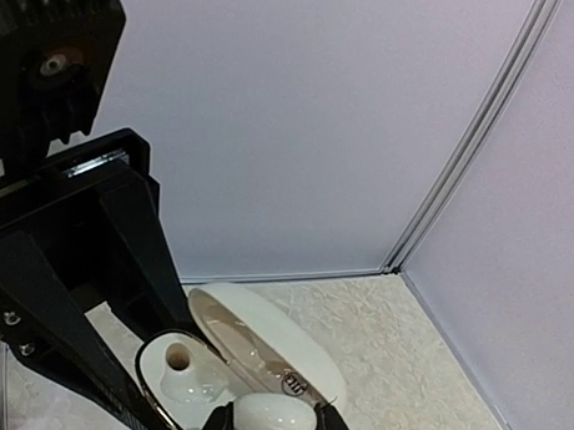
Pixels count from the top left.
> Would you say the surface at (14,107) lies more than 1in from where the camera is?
Yes.
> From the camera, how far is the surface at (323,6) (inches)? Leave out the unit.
18.8
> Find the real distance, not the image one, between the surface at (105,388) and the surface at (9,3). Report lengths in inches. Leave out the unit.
4.0
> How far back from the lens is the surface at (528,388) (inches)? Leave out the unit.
23.7
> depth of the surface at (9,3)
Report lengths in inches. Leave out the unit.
2.6
